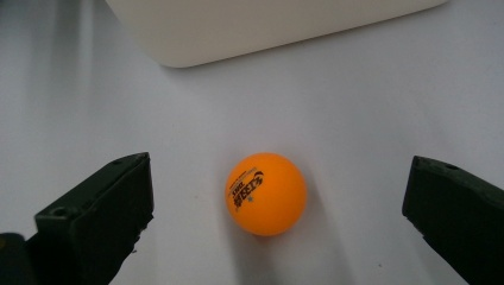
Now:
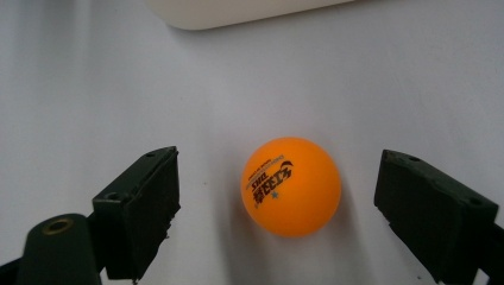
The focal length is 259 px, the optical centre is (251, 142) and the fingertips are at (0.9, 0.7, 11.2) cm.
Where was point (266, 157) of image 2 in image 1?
[243, 169]
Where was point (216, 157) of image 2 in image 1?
[204, 172]
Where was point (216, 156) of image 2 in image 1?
[204, 171]
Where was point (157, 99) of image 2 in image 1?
[150, 126]
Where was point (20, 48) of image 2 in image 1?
[31, 88]
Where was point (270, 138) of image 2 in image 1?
[250, 155]
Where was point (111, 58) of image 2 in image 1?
[110, 95]
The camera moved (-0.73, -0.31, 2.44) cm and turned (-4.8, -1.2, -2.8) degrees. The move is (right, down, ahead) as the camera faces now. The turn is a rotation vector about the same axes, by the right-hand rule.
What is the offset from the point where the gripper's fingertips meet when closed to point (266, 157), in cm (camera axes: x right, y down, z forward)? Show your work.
Same point in image 1: (243, 169)
Lens distortion: small
Without the rotation = (243, 169) rotated by (4.8, 1.2, 2.8) degrees = (248, 147)
Parallax in x = 248 - 266 = -18 px
Pixels from centre = 248 - 251 = -3 px
Depth = (focal length * move right - pixels from centre * move ahead) / parallax = (259 * (-0.73) - (-3) * 2.44) / (-18) = (-189.07 - (-7.32)) / (-18) = -181.75 / (-18) = 10.1 cm
Right of the camera = (x - centre x) * depth / focal length = (266 - 251) * 10.1 / 259 = 0.6 cm
Down from the camera = (y - centre y) * depth / focal length = (157 - 142) * 10.1 / 259 = 0.6 cm
From the fingertips = (right, down, depth) - fingertips = (0.6, 0.6, 10.1) - (0.9, 0.7, 11.2) = (-0.3, -0.1, -1.1) cm
Between the fingers? yes
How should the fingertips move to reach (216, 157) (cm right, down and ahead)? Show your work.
Same point in image 1: (204, 172)
Lens distortion: small
Without the rotation = (204, 172) rotated by (4.8, 1.2, 2.8) degrees = (209, 148)
Parallax in y = 148 - 157 = -9 px, too small to triangulate
Depth by eye ≈ 13.6 cm
Right of the camera = (x - centre x) * depth / focal length = (216 - 251) * 13.6 / 259 = -1.8 cm
Down from the camera = (y - centre y) * depth / focal length = (157 - 142) * 13.6 / 259 = 0.8 cm
From the fingertips = (right, down, depth) - fingertips = (-1.8, 0.8, 13.6) - (0.9, 0.7, 11.2) = (-2.7, 0.1, 2.4) cm
Between the fingers? no
